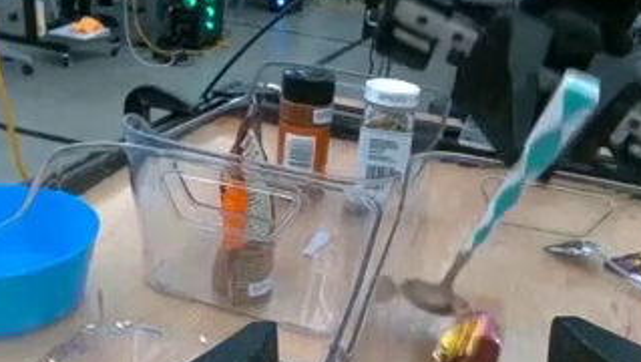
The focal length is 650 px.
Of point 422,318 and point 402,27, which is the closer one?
point 402,27

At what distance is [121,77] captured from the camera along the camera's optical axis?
3.451 metres

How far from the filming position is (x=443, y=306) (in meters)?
0.436

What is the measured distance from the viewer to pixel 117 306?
1.307 feet

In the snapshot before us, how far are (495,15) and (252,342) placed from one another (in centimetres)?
26.9

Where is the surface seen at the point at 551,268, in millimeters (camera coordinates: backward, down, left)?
(-506, 70, -184)

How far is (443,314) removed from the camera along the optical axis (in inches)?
16.87

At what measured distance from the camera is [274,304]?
0.412 m

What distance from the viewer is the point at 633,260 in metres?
0.520

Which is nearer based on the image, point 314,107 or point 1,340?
point 1,340

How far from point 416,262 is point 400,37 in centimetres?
20.6

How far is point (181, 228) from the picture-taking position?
1.341 ft

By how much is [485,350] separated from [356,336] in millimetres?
75

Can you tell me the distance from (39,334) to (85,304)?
3.8 centimetres

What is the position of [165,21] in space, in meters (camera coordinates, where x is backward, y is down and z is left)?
(-3.820, -0.905, 0.877)

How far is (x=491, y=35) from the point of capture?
320mm

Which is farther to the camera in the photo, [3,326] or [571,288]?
[571,288]
